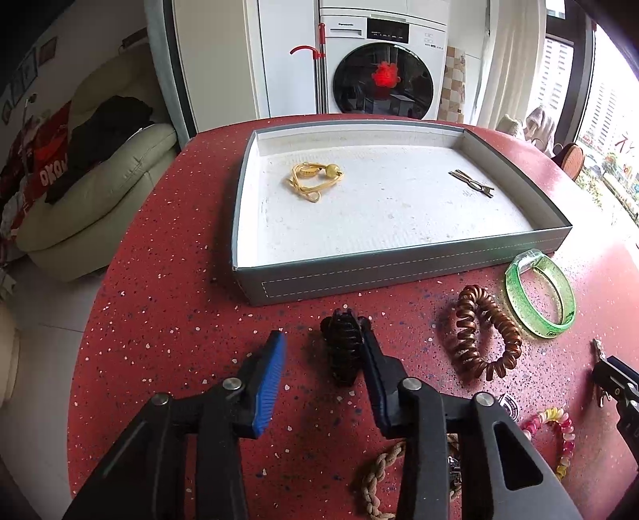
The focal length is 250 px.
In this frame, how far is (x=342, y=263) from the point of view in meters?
0.12

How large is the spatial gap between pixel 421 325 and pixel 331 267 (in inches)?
2.51

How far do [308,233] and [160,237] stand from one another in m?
0.14

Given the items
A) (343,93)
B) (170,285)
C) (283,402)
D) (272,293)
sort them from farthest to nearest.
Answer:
(343,93) → (170,285) → (272,293) → (283,402)

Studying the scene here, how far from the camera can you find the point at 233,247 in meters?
0.12

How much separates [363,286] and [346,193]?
0.10 meters

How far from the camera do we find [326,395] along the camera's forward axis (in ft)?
0.37

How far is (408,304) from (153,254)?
8.24 inches

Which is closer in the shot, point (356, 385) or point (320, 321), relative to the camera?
point (356, 385)

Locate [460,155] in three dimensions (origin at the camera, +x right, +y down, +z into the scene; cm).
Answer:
(18.9, -16.1, 26.9)

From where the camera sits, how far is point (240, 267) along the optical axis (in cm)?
11.6

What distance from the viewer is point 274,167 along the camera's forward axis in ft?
0.81

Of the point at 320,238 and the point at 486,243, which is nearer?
the point at 486,243

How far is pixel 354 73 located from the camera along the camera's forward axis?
831mm

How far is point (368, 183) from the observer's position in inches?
8.50

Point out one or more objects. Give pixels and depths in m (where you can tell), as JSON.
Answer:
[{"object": "washing machine", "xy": [383, 64]}, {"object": "small bronze clip", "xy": [471, 184], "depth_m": 0.219}, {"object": "grey tray", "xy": [399, 272], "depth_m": 0.139}]

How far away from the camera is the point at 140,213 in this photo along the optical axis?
8.65 inches

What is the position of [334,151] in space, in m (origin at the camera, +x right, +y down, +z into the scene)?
(0.014, -0.143, 0.262)
